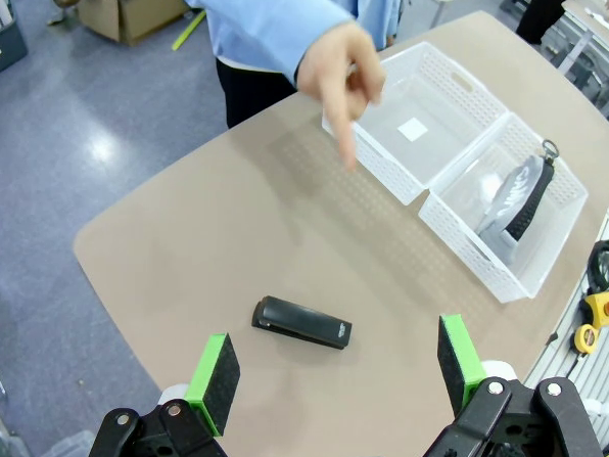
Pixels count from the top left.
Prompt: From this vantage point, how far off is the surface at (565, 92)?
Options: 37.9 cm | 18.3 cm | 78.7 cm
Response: 78.7 cm

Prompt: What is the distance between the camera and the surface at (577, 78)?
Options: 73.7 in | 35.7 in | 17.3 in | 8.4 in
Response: 73.7 in

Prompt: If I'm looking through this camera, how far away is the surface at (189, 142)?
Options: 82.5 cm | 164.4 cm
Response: 164.4 cm

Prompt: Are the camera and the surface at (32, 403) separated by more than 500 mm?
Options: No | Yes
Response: Yes

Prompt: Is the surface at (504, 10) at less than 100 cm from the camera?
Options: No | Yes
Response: No

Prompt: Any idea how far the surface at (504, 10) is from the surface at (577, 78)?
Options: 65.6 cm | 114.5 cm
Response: 114.5 cm

